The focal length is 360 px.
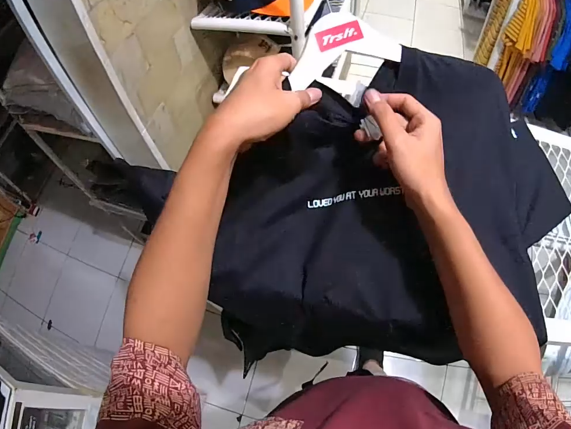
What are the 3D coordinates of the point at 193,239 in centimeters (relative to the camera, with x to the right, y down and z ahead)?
(-8.5, 2.4, 32.4)

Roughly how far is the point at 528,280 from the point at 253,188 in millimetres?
403

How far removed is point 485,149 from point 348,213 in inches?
7.97

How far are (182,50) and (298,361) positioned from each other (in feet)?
3.94

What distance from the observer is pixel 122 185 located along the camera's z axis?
3.882 feet

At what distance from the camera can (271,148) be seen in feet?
1.50

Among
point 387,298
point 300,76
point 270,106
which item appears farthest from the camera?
point 387,298

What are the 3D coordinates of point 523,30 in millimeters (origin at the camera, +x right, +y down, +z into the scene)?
(1058, -832, 1199)

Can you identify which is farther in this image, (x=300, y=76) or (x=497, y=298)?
(x=300, y=76)

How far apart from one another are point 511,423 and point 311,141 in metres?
0.40

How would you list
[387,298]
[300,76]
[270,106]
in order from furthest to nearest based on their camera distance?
1. [387,298]
2. [300,76]
3. [270,106]

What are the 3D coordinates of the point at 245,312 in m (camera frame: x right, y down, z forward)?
(-0.063, 0.151, 0.539)

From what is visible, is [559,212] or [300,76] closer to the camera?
[300,76]

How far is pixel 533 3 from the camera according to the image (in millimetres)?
1104

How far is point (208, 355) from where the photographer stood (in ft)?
4.67

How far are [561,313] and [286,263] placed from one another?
409 millimetres

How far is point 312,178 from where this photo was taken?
0.45 meters

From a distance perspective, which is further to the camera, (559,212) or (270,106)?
(559,212)

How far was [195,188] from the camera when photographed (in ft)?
1.01

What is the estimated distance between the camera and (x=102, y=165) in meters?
1.14

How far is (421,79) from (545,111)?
74.90 inches

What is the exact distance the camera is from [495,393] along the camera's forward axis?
1.032 ft

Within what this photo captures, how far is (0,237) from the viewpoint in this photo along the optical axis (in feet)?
5.27
